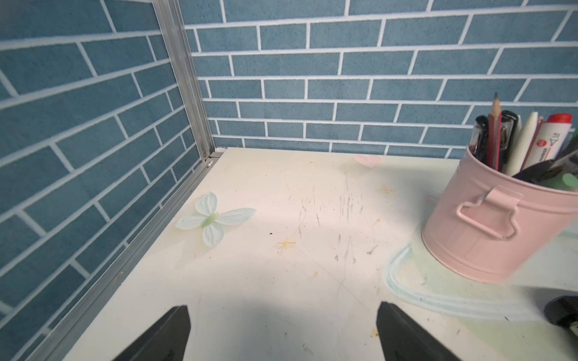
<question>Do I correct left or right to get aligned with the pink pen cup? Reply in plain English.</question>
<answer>Right, that's it.</answer>
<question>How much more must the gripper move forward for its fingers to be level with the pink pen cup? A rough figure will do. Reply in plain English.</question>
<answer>9 centimetres along the approach axis.</answer>
